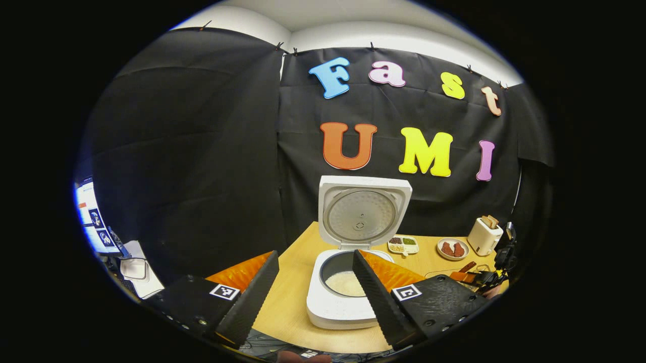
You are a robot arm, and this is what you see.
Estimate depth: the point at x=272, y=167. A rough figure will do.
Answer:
910 millimeters
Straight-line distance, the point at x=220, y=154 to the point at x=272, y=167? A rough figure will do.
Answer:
345 millimeters
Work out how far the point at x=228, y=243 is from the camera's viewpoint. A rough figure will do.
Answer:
665 millimeters
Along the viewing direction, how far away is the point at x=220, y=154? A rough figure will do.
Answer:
615 millimeters
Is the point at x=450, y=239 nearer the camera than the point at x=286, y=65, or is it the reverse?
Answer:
The point at x=450, y=239
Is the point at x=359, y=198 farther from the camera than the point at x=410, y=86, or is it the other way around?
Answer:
The point at x=410, y=86
